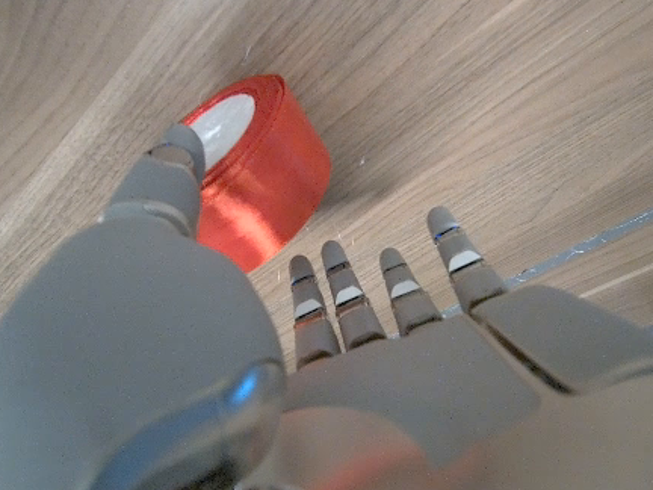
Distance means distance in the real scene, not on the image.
Quick check: how far is point (219, 182) from point (614, 76)? No need to be exact. Tell me briefly.
approx 0.25 metres

Given point (614, 76) and point (272, 20), return the one closer to the camera. Tell me briefly.
I'd say point (272, 20).

Does point (251, 29) or point (219, 182) sit farther from the camera? Tell me briefly.
Point (251, 29) sits farther back.

Say how far point (475, 93) is from point (511, 74). No need to be exact. Tell me briefly.
0.02 metres or so.

How far back from the lens is point (256, 232)? No need to be exact. Tell me briefly.
Estimated at 0.15 metres.

